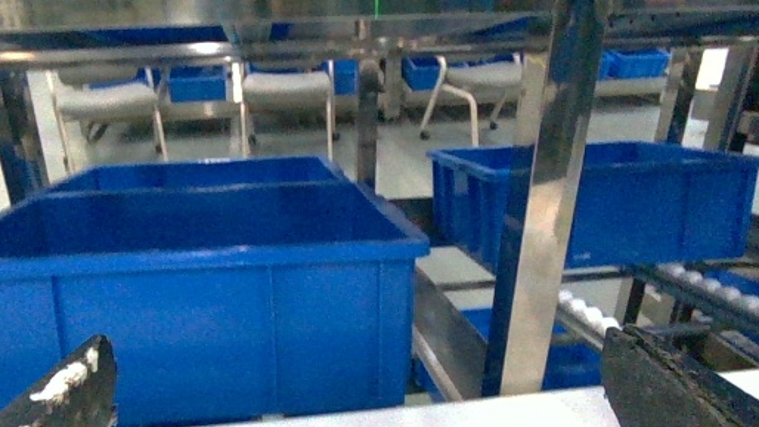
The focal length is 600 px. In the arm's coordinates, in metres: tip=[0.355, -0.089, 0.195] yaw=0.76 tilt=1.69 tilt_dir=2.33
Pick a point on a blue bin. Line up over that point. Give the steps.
Blue bin: pixel (245, 302)
Spot straight below the gripper: below the picture
Error right in the picture ≈ -0.071 m
Error up in the picture ≈ 0.379 m
Picture right, in the arm's axes = (cos(yaw), sin(yaw)) = (cos(0.76), sin(0.76)) = (0.725, 0.689)
Picture up, in the arm's axes = (-sin(yaw), cos(yaw)) = (-0.689, 0.725)
Move = error right · picture right + error up · picture up = -0.071 · (0.725, 0.689) + 0.379 · (-0.689, 0.725) = (-0.313, 0.226) m
Goal = tip + move = (0.355, -0.089) + (-0.313, 0.226) = (0.042, 0.137) m
Length of the move = √((-0.313)² + 0.226²) = 0.386 m
Lined up to begin with (within 0.02 m)? 0.386 ≥ 0.02, so no
